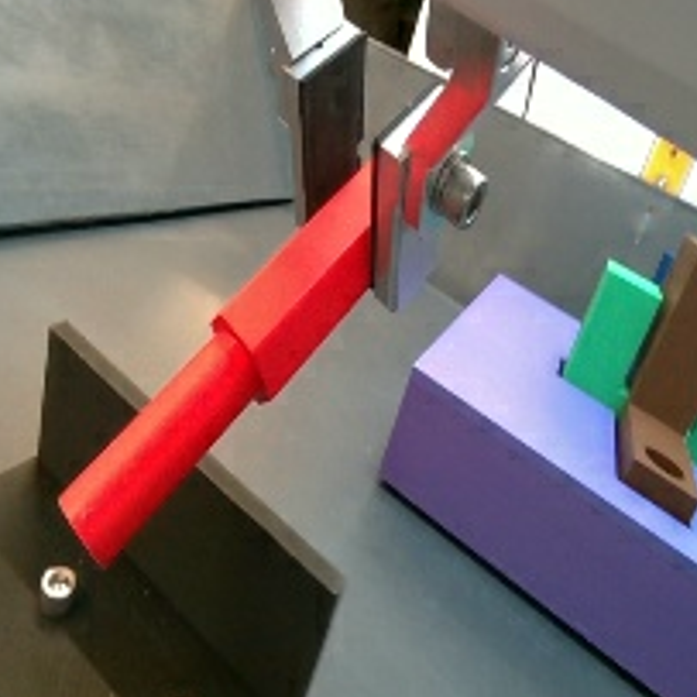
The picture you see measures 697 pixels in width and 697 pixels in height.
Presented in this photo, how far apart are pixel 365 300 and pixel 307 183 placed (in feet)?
1.03

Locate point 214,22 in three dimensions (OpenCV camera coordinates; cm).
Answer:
(-13.5, -24.8, 53.6)

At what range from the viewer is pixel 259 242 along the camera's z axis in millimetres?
462

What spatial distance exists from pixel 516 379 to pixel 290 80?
20.5 centimetres

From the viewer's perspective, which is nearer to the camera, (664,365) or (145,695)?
(145,695)

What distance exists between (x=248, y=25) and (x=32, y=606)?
21.50 inches

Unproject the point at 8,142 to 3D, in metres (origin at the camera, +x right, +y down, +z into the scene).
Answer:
(-0.208, -0.095, 0.319)

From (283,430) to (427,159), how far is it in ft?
0.61

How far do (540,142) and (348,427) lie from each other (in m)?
0.33

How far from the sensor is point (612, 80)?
6.5cm

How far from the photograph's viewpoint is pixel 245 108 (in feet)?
1.79

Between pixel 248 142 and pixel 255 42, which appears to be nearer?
pixel 248 142

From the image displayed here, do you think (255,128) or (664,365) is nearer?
(664,365)

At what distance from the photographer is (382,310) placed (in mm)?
458

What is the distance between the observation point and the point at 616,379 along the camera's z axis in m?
0.31

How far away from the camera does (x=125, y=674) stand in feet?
0.49

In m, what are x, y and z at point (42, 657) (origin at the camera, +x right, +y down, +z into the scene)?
(-0.085, 0.064, 0.145)

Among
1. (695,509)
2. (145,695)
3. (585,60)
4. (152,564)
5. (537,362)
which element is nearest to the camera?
(585,60)

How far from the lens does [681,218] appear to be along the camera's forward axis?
0.47 m

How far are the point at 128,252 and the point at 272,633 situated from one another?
26.5 centimetres

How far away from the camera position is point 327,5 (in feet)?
0.43

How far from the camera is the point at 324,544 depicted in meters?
0.23

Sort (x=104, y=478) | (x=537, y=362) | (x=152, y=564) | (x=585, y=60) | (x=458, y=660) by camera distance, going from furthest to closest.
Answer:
(x=537, y=362), (x=458, y=660), (x=152, y=564), (x=104, y=478), (x=585, y=60)
